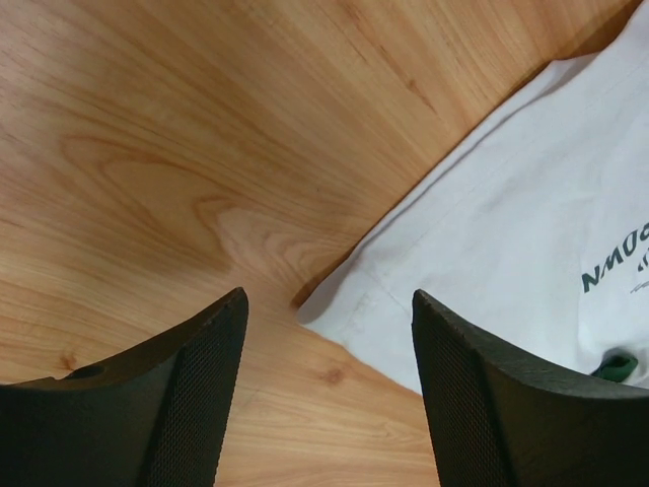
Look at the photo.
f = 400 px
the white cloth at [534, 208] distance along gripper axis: 8.4 cm
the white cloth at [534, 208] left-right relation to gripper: right
